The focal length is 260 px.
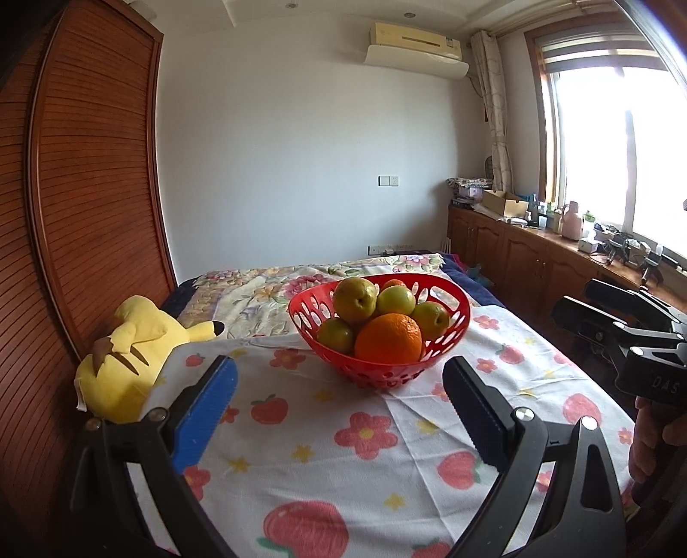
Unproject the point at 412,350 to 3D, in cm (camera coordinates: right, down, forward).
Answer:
(7.8, 7.1, 27.6)

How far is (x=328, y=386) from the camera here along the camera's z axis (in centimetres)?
33.5

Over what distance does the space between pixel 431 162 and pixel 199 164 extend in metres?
1.926

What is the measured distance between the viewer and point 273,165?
1845 mm

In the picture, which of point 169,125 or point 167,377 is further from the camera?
point 169,125

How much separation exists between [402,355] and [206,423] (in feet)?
0.751

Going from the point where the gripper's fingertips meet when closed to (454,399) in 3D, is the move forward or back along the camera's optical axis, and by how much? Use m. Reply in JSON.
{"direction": "back", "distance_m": 0.033}

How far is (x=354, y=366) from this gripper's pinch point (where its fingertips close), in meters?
0.139

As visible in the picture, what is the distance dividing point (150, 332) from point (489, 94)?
2.534 metres

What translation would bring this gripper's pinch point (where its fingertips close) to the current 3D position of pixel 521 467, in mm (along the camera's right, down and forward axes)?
(46, 12, -87)

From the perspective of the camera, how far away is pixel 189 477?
0.191m

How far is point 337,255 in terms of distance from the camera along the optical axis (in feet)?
7.332

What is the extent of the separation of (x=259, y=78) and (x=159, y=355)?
2.036 meters

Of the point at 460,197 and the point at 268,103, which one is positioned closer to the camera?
the point at 268,103

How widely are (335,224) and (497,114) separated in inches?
65.37

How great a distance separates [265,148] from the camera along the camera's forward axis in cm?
177.7

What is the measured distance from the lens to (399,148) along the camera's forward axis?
191.3 centimetres

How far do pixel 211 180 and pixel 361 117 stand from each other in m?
1.286

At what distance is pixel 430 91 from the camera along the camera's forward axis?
1.702 metres

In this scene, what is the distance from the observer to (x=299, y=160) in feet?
6.111

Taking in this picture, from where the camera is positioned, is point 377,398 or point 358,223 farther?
point 358,223

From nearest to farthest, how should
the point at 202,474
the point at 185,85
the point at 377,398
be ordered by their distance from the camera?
the point at 202,474 → the point at 377,398 → the point at 185,85

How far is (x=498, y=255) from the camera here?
5.247ft

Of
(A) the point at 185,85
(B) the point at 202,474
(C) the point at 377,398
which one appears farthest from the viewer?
(A) the point at 185,85

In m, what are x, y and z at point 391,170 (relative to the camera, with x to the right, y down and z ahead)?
(0.411, -0.936, 1.985)

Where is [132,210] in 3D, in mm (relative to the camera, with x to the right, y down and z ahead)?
(-826, -293, 772)

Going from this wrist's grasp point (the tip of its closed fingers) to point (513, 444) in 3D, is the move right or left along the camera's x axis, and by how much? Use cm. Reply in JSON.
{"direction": "right", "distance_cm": 5.3}
